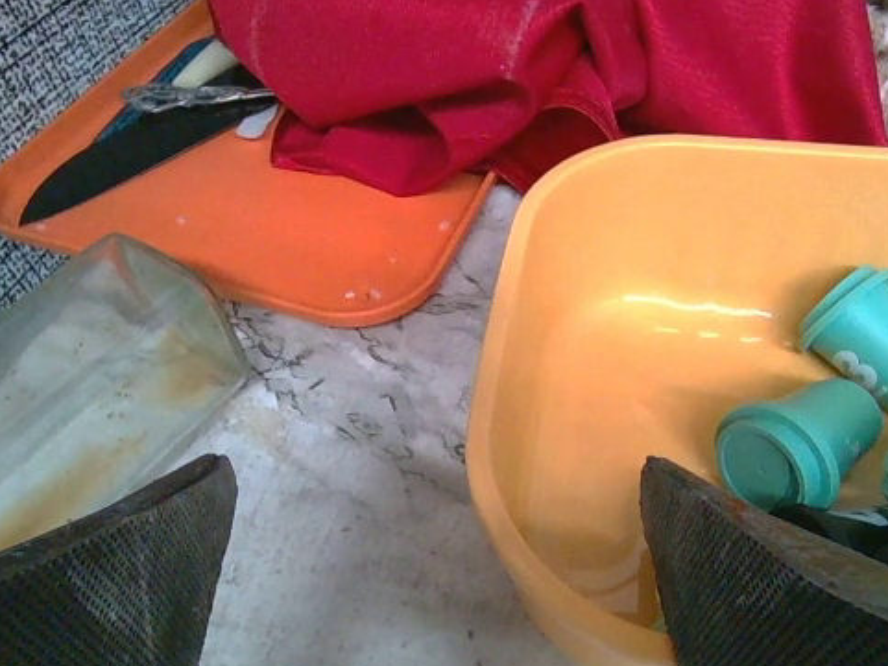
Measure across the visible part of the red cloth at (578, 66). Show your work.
Actual size ≈ 24.4 cm
Edges: (246, 66), (874, 66)
Size in pixels = 874 - 246 = 628 px
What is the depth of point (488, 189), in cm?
29.9
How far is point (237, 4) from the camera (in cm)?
28.6
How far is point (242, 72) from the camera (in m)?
0.369
